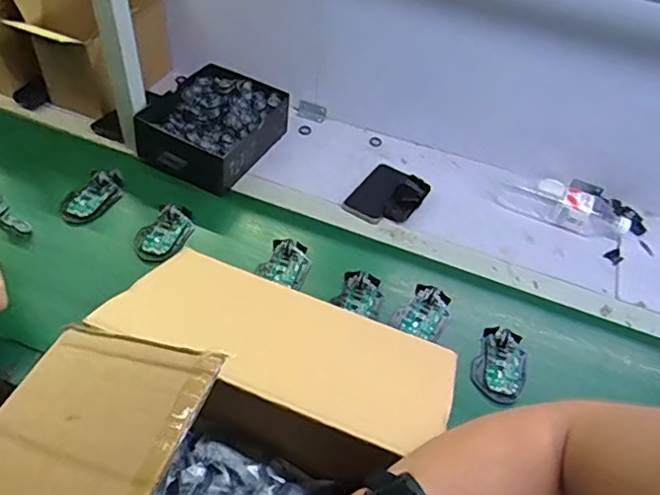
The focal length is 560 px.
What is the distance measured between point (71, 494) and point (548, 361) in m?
0.682

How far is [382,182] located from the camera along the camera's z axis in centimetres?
102.6

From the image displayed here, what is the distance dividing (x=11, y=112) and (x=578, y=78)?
1038mm

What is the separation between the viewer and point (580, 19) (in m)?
0.856

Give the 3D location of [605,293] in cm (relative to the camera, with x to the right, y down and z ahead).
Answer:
(44.3, 7.4, 90.2)

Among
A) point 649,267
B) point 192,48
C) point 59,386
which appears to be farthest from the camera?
point 192,48

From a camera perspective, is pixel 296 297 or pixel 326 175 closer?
pixel 296 297

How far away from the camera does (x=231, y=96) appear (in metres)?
1.068

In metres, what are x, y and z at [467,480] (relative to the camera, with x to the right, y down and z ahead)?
(0.094, 0.161, 0.386)

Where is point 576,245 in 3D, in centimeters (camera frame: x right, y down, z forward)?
(42.3, -0.4, 96.2)

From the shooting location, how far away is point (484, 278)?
35.75 inches

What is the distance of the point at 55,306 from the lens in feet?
2.699

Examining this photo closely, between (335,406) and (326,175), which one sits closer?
(335,406)

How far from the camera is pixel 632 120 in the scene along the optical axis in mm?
967

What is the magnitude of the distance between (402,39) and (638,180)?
0.512 m

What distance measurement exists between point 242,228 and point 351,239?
0.184 meters

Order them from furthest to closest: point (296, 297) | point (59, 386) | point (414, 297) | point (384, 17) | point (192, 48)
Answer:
1. point (192, 48)
2. point (384, 17)
3. point (414, 297)
4. point (296, 297)
5. point (59, 386)

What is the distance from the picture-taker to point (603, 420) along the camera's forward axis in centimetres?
38.9

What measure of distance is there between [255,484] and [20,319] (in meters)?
0.476

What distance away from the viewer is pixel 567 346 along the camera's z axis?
0.833 m

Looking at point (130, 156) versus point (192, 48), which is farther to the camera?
point (192, 48)

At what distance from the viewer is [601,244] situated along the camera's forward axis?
0.967 metres

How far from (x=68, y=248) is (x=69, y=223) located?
0.054 metres
